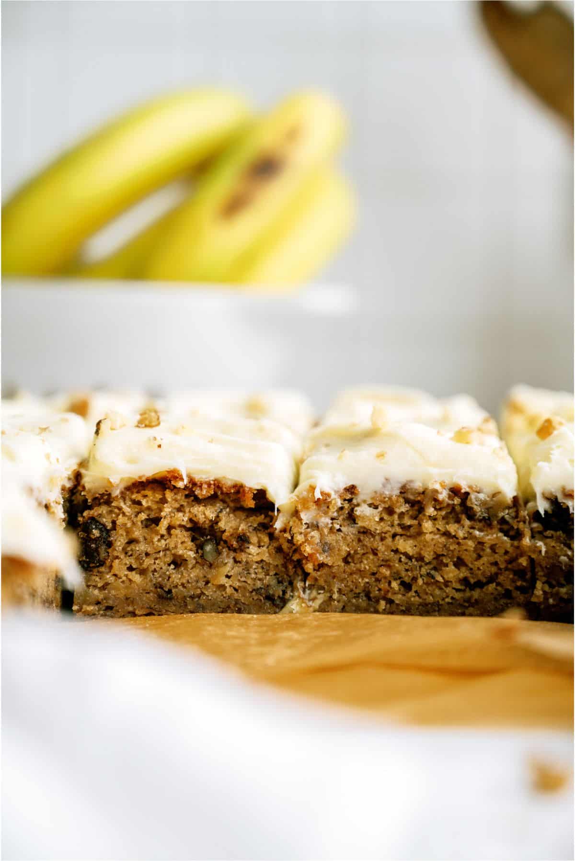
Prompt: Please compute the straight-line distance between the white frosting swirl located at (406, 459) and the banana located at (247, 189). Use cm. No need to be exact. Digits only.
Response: 27

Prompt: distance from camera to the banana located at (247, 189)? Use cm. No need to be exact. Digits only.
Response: 54

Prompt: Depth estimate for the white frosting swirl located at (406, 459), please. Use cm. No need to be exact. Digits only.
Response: 29

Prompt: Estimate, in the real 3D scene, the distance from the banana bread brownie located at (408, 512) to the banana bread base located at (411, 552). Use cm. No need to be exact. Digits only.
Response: 1

